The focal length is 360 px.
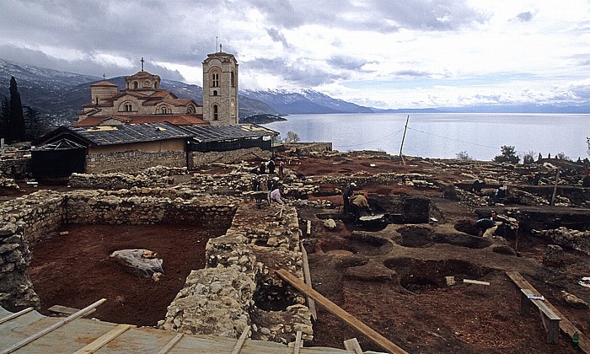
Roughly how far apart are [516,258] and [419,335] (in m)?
5.89

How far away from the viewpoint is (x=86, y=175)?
16.1 m

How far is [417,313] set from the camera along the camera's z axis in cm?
789

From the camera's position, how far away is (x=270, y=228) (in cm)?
959

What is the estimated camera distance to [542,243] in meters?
14.1

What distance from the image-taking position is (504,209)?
16.4 m

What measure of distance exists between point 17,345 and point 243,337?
5.70 feet

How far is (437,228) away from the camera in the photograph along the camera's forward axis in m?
13.6

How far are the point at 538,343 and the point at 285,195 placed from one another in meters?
13.1

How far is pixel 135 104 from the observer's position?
46656 millimetres

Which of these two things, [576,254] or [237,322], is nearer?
[237,322]

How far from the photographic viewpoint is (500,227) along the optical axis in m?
13.9

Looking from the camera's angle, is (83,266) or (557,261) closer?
(83,266)

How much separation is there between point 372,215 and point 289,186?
19.4 feet

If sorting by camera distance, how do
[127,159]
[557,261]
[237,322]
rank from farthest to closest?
[127,159]
[557,261]
[237,322]

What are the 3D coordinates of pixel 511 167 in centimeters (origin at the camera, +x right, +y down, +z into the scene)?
(2064, -93, 3447)

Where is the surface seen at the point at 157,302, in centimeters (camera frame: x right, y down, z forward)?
(-268, 243, 702)

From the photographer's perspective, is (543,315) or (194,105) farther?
(194,105)

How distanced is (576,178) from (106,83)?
56.8m

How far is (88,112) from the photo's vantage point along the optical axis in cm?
4803

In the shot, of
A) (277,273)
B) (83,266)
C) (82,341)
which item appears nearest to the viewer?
(82,341)

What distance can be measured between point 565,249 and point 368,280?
8892 mm

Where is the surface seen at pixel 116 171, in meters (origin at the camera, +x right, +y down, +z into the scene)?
(-10.72, -0.33, 21.72)
